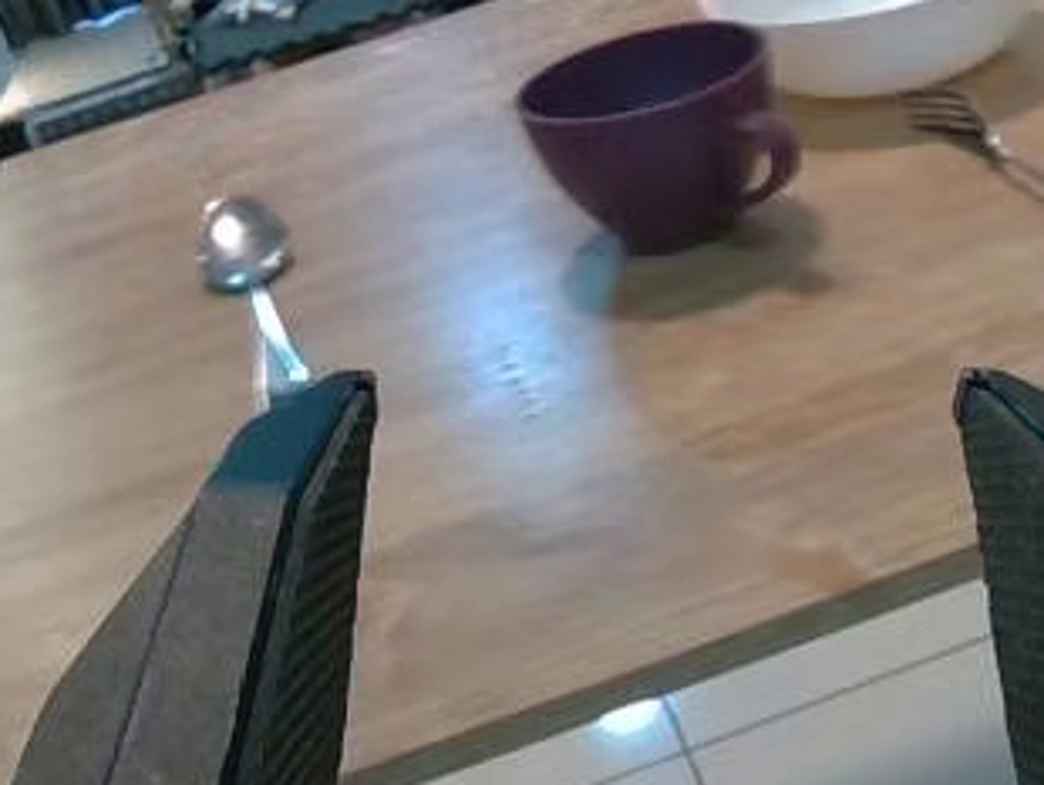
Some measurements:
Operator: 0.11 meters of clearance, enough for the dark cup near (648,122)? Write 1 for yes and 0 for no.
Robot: 1
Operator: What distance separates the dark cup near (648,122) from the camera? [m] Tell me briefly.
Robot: I'd say 0.452 meters.
